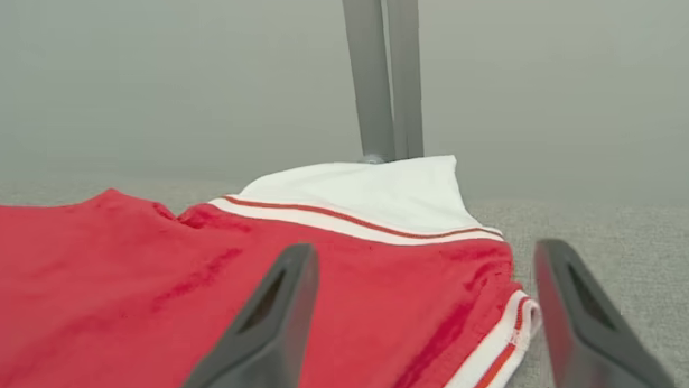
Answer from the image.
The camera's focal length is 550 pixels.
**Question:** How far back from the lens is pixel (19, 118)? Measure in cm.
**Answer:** About 79.5 cm

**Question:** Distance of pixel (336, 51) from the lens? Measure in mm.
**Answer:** About 598 mm

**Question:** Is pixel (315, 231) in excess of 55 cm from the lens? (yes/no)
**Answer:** No

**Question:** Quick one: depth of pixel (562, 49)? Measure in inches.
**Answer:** About 20.1 in

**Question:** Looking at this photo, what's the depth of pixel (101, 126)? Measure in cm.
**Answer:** About 75.8 cm

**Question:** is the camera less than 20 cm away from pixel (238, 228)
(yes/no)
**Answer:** No

